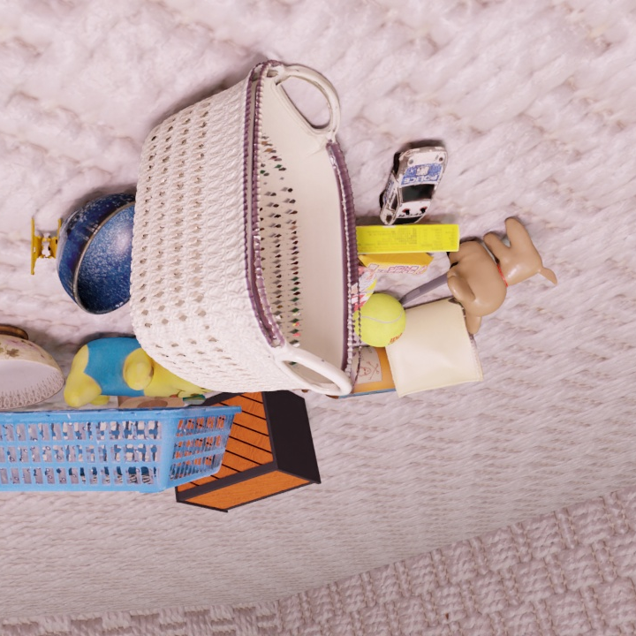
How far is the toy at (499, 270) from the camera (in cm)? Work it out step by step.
Opposite edges: (452, 296), (534, 245)
Actual span ≈ 10.8 cm
Span in the image = √((534 - 452)² + (296 - 245)²) = 97 px
Focal length ≈ 810 px
Depth = focal length × actual span / span in the image = 810 × 10.8 / 97 = 90.2 cm
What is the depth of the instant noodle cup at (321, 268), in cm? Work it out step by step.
Opposite edges: (304, 186), (304, 342)
Actual span ≈ 14.7 cm
Span in the image = 342 - 186 = 156 px
Depth = focal length × actual span / span in the image = 810 × 14.7 / 156 = 76.3 cm
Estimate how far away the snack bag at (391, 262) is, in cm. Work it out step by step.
Opposite edges: (359, 261), (431, 261)
Actual span ≈ 8.1 cm
Span in the image = 431 - 359 = 72 px
Depth = focal length × actual span / span in the image = 810 × 8.1 / 72 = 91.1 cm
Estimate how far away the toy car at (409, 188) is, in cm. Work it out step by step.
Opposite edges: (435, 141), (405, 224)
Actual span ≈ 8.3 cm
Span in the image = √((435 - 405)² + (224 - 141)²) = 88 px
Depth = focal length × actual span / span in the image = 810 × 8.3 / 88 = 76.4 cm
